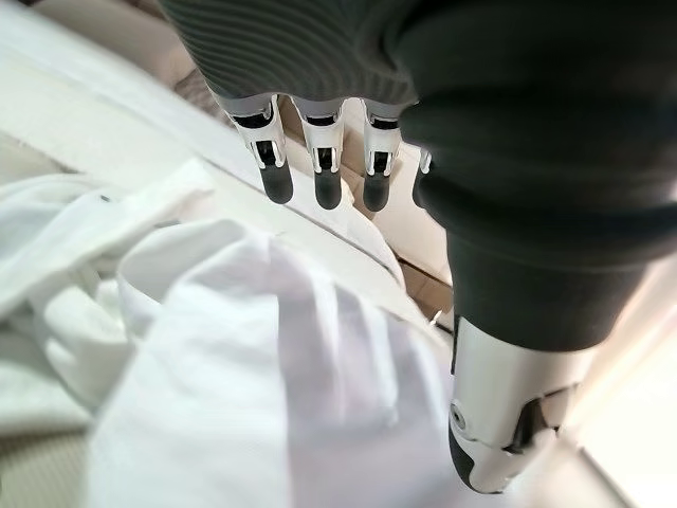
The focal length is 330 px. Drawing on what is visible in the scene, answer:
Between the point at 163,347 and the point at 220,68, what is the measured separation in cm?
11.5

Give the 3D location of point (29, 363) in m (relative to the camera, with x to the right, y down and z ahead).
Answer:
(-0.115, 0.032, 0.119)

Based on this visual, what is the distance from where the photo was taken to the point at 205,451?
0.128m

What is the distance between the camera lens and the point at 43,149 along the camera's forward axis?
31.0 cm

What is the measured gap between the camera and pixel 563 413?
0.279 feet

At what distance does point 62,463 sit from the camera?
0.360ft

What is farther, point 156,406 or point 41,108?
point 41,108

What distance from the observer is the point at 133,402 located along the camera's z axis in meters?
0.126

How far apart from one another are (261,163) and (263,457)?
13.0 cm

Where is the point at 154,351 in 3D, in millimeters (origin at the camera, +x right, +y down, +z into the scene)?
(-81, 33, 141)

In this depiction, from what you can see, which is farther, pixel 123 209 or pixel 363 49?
pixel 123 209

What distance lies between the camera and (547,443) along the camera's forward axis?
8.9 cm

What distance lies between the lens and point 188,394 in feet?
0.459

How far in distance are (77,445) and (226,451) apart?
50 mm

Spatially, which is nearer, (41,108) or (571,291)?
(571,291)

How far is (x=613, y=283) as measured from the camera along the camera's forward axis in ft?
0.205

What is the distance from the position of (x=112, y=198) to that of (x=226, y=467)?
13.6 centimetres
